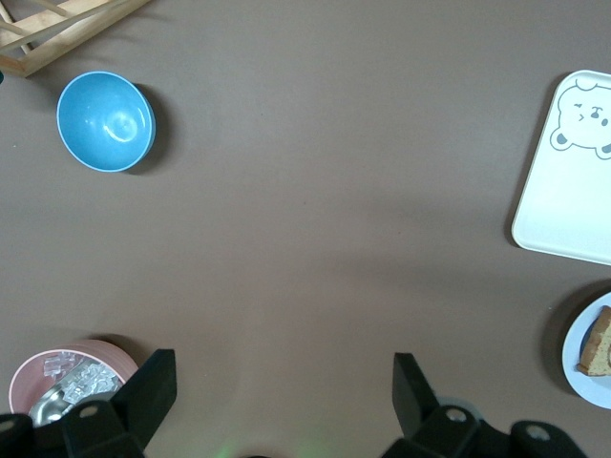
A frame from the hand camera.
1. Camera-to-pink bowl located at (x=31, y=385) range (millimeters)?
596
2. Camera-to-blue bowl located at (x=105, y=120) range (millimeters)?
544
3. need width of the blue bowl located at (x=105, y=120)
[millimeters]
135
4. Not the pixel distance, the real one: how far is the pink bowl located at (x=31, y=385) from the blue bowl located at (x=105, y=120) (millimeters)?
442
